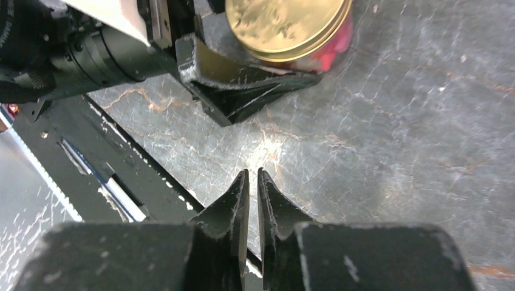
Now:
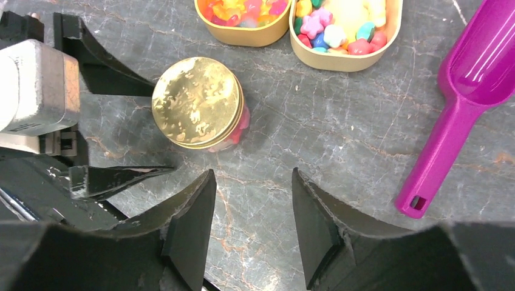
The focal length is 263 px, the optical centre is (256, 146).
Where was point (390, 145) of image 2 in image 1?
out of view
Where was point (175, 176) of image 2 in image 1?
[218, 131]
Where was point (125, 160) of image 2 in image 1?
[168, 113]
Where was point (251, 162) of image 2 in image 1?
[308, 112]
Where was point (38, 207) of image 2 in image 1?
[94, 160]
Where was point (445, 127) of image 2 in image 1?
out of view
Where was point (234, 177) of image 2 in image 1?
[287, 131]
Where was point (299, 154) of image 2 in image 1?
[375, 101]
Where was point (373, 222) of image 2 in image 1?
on the gripper
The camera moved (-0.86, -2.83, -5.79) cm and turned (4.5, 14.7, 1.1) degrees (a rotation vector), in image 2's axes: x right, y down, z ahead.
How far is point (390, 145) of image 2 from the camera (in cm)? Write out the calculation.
Match in image 1: out of view, so can't triangulate
Depth ≈ 26.5 cm
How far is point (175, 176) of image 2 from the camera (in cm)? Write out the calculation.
Match in image 1: (218, 131)
Lens distortion: small
With the camera's turn undone = (218, 131) rotated by (-4.5, -14.7, -1.1) degrees = (145, 153)
Disparity in x = 145 - 175 = -30 px
Pixels from centre = 145 - 256 = -111 px
Depth = (focal length · move right - pixels from centre · move ahead) / disparity = (263 · (-0.86) - (-111) · (-5.79)) / (-30) = (-226.18 - 642.69) / (-30) = -868.87 / (-30) = 29.0 cm
